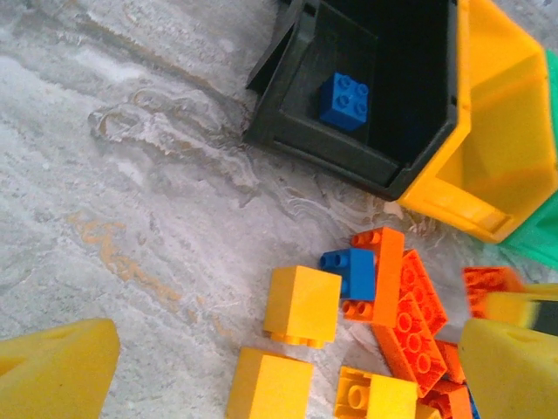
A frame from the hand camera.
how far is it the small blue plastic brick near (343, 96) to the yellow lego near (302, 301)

~15.1 centimeters

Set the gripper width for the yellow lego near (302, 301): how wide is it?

About 4.3 centimeters across.

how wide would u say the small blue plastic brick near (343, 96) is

3.7 centimeters or so.

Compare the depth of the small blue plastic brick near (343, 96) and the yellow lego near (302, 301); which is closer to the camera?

It's the yellow lego.

